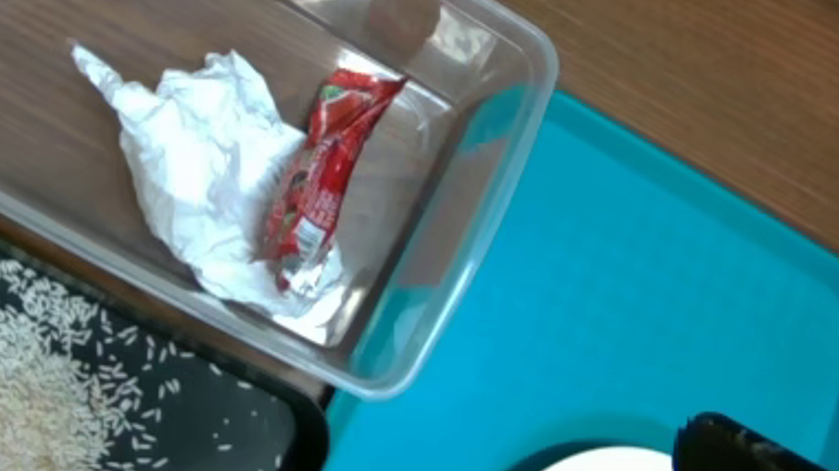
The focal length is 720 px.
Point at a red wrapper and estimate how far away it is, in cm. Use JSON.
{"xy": [357, 95], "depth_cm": 39.2}
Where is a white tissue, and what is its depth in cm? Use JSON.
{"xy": [210, 144], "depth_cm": 34.6}
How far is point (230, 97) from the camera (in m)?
0.360
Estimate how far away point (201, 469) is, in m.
0.360
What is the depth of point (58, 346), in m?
0.355
